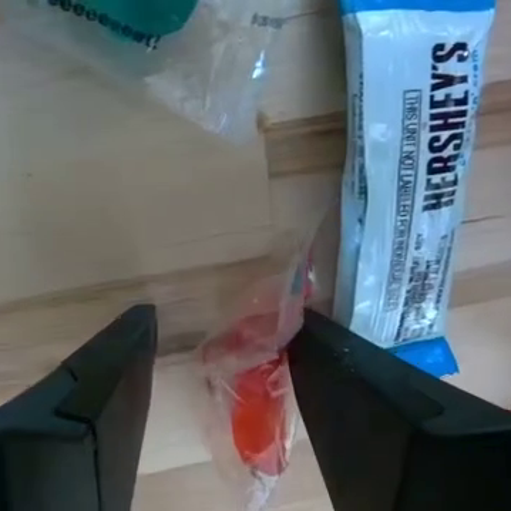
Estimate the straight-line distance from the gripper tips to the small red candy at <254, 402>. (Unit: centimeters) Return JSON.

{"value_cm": 1.7}

